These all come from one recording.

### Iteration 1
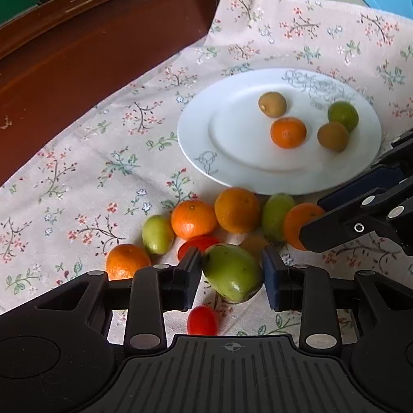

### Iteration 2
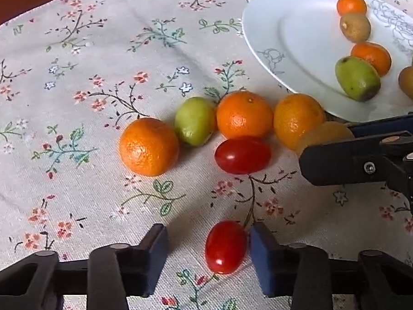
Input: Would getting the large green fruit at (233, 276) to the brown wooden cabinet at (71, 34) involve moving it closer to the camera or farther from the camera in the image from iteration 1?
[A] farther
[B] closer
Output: A
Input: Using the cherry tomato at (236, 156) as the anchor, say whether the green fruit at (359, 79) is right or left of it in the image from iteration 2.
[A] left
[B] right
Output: B
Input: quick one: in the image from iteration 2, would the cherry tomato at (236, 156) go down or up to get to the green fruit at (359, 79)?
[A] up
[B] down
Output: A
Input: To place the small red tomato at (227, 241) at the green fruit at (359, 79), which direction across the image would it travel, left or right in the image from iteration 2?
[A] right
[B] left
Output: A
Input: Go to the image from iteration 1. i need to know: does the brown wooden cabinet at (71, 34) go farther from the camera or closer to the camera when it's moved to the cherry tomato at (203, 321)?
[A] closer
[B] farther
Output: A
